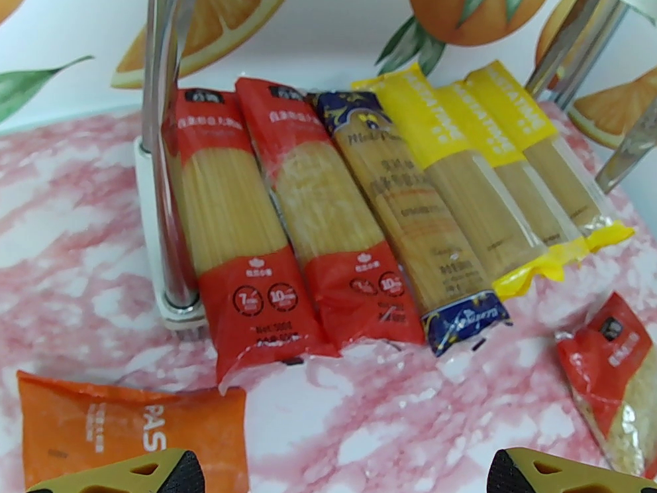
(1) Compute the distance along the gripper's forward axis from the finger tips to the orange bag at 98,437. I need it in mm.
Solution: 113
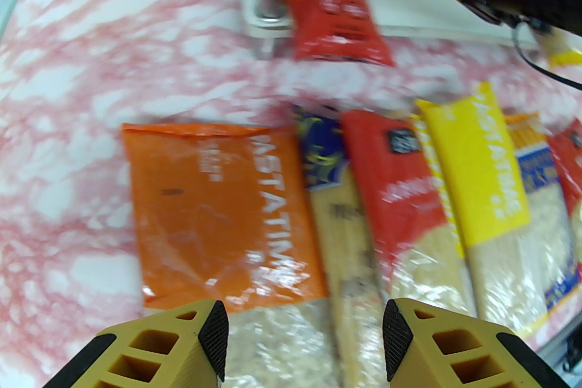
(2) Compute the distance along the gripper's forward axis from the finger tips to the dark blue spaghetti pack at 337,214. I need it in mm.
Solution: 131
